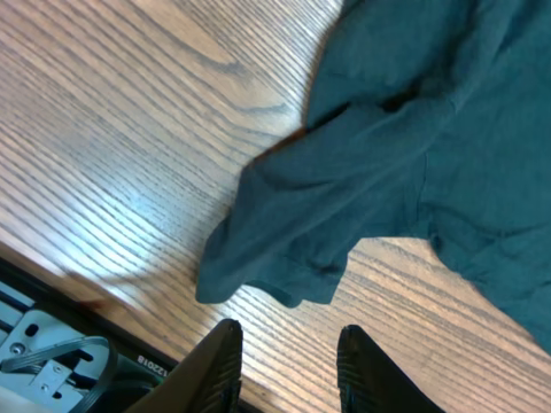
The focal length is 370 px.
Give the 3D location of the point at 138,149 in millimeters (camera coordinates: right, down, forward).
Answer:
(-89, -37, 247)

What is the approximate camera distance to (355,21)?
0.225 meters

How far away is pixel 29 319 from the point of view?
0.250 meters

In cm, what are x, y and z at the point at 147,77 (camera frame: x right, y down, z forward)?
(-7.8, -8.0, 23.3)

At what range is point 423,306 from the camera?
0.954 feet

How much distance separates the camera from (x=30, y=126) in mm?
240

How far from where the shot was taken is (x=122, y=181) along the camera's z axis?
253mm

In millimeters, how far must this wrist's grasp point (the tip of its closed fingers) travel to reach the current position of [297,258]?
172

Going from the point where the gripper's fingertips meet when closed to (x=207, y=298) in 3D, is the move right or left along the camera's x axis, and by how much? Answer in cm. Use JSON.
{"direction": "left", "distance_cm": 5.2}

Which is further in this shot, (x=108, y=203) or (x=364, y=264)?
(x=364, y=264)

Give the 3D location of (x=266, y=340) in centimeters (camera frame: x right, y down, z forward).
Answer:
(-0.6, 10.6, 29.5)

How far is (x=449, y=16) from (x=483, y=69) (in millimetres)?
41

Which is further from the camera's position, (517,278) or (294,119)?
(517,278)

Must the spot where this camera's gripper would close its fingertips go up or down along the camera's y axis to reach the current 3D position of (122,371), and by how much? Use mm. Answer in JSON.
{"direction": "down", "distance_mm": 78}

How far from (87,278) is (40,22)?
16.7cm

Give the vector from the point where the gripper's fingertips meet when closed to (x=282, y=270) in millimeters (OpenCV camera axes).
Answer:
(2, 12, 174)

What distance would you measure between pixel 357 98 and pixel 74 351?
0.841 ft

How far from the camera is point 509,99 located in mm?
242

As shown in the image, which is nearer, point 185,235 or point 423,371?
point 185,235

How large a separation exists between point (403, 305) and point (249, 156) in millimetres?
168

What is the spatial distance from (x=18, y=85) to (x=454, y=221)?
0.302 m

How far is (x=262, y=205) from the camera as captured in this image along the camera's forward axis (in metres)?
0.245

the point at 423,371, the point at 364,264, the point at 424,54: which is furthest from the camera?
the point at 423,371

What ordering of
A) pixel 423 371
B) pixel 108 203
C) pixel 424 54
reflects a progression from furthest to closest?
pixel 423 371 → pixel 108 203 → pixel 424 54

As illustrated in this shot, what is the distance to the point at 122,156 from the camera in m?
0.248

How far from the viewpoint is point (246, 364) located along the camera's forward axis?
0.302 m

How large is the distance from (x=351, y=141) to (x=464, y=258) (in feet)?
0.429
